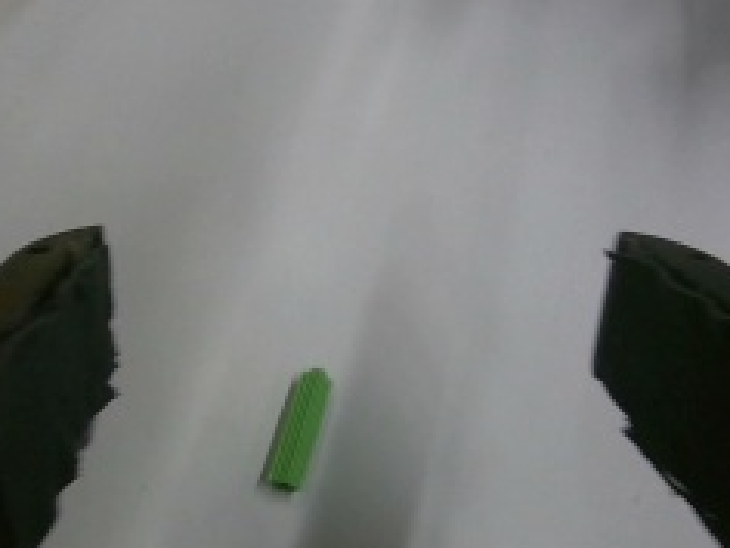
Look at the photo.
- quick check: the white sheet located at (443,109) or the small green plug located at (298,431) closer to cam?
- The small green plug.
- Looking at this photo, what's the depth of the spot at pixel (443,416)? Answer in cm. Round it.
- Approximately 15 cm.
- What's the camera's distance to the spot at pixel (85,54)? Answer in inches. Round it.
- Approximately 7 in.
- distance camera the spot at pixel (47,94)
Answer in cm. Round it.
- Approximately 17 cm.
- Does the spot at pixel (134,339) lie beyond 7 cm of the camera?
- Yes.
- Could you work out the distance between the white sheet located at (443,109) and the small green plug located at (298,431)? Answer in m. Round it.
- Approximately 0.10 m.
